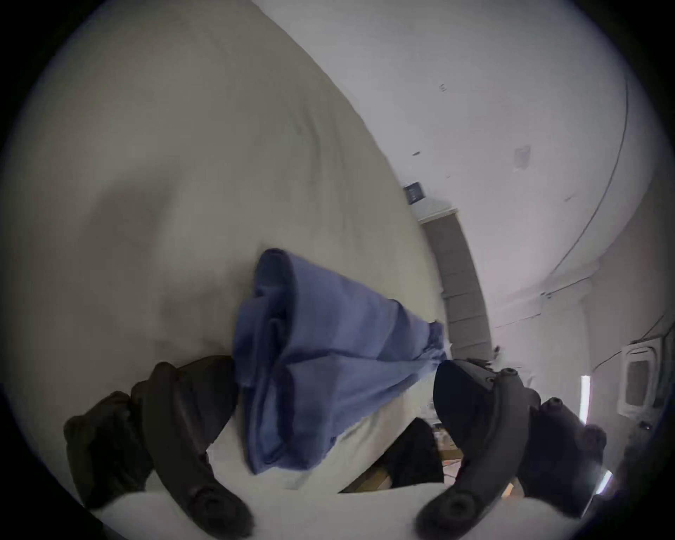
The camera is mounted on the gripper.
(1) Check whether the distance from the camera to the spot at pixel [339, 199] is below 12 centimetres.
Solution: no
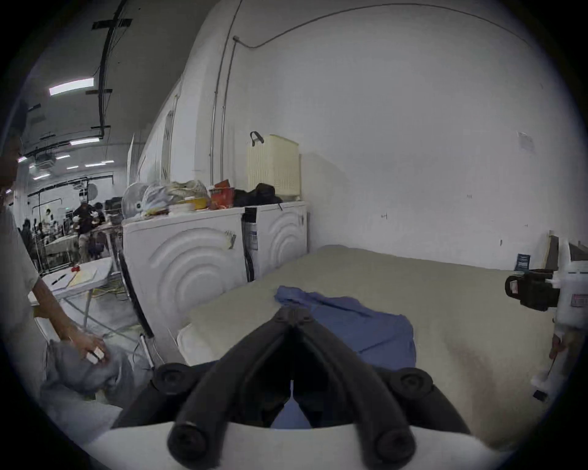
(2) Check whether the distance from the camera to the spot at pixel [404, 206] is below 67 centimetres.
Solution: no
